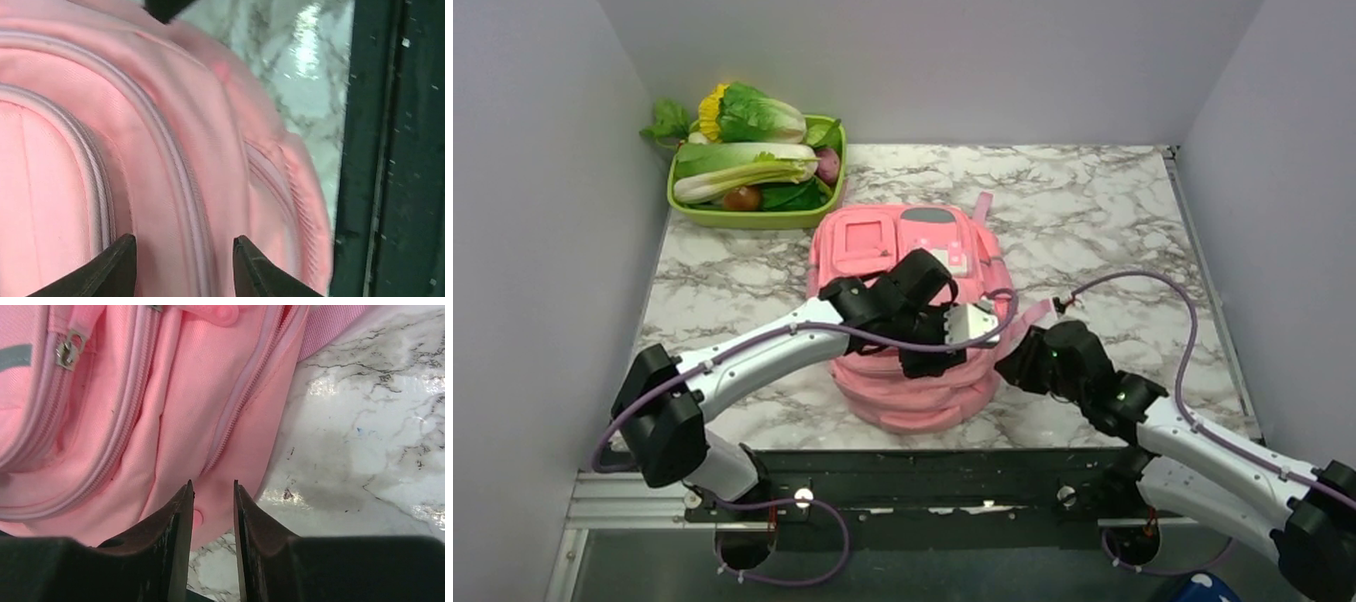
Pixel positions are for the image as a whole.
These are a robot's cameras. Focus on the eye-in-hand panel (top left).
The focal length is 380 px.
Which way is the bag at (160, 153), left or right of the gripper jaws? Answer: Left
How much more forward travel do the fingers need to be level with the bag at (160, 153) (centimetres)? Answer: 3.3 cm
